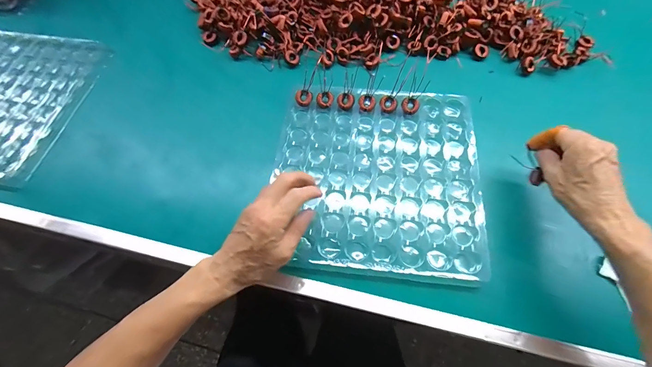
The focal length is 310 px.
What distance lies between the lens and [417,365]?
0.939m

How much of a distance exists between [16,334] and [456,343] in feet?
4.629

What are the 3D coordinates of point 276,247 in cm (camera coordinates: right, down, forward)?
(-5.1, 6.6, 31.5)

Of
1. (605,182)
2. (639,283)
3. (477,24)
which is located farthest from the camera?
(477,24)

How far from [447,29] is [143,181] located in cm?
55.4

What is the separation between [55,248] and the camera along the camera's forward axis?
0.693 metres

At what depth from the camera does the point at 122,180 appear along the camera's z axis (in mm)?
460

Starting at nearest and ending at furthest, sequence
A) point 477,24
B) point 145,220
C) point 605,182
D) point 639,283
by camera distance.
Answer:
point 639,283 → point 605,182 → point 145,220 → point 477,24

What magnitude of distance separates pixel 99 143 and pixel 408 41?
543mm

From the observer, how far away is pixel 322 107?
1.615ft

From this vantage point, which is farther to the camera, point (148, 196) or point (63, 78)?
point (63, 78)

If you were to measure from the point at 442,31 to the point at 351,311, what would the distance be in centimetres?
53.5

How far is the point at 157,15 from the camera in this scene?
1.953 feet

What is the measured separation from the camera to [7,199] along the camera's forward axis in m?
0.434

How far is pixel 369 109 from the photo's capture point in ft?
1.596

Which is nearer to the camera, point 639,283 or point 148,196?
point 639,283

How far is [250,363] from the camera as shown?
476 millimetres

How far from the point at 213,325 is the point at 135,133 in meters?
0.763

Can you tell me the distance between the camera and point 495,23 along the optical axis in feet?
1.772

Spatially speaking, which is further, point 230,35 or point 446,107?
point 230,35

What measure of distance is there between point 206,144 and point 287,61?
207mm

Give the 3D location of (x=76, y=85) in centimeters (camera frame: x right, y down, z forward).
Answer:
(-42.9, -16.8, 52.7)

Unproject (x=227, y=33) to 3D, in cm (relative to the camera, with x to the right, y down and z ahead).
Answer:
(-17.8, -27.2, 55.7)
